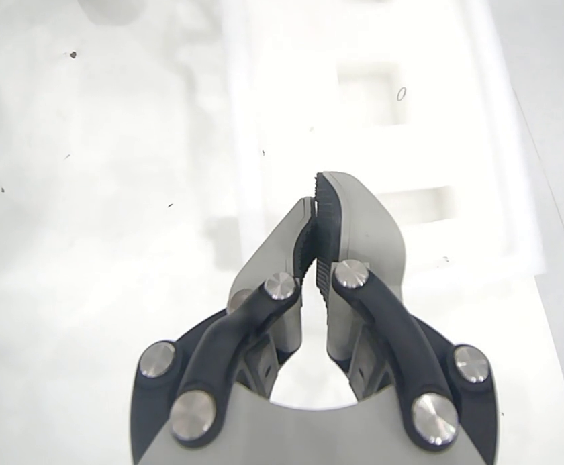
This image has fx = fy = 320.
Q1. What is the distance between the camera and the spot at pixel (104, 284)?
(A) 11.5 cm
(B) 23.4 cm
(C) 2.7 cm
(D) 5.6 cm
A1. B

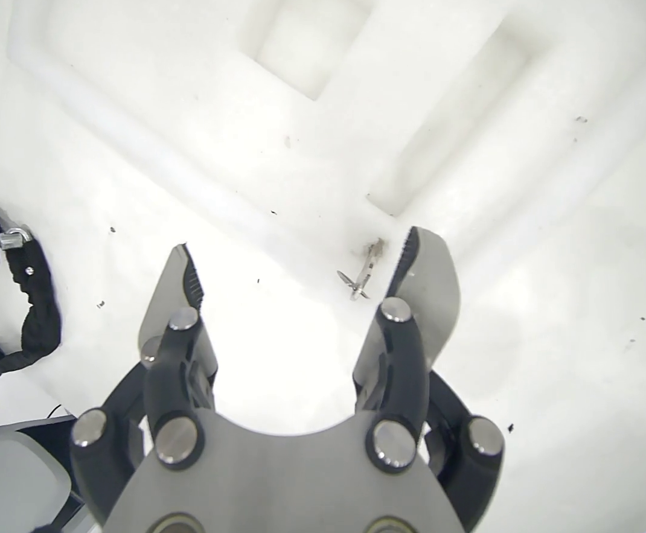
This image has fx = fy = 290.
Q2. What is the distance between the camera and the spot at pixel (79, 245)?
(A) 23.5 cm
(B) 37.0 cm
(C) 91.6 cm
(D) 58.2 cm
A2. A

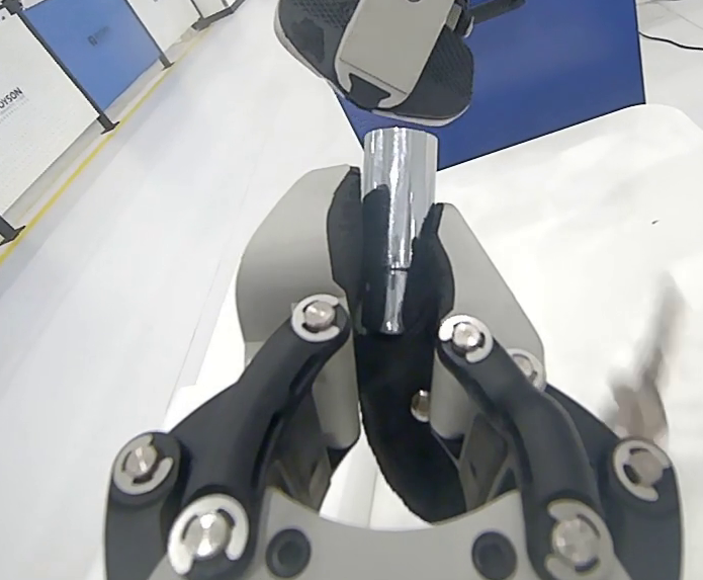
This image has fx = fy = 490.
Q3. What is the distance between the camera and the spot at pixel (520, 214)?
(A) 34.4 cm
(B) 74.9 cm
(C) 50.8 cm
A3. C

